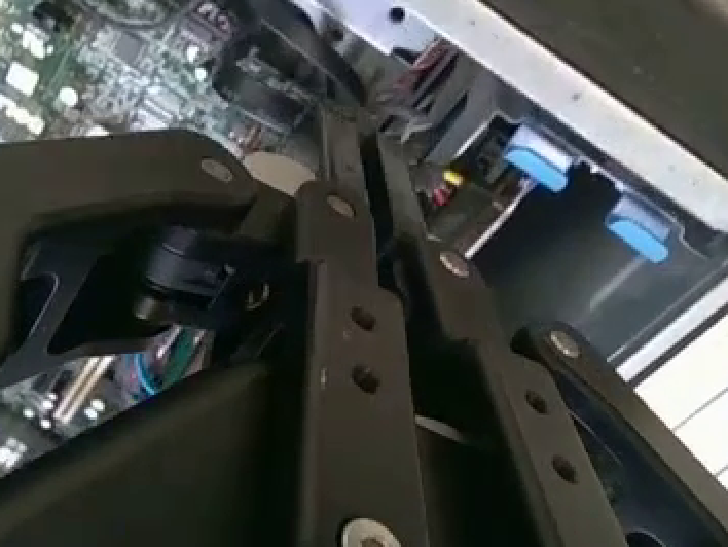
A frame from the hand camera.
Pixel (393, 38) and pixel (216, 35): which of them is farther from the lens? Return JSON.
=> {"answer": "pixel (216, 35)"}
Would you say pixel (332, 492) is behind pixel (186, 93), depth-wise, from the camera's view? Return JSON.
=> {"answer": false}
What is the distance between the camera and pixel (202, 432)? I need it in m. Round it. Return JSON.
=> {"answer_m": 0.08}
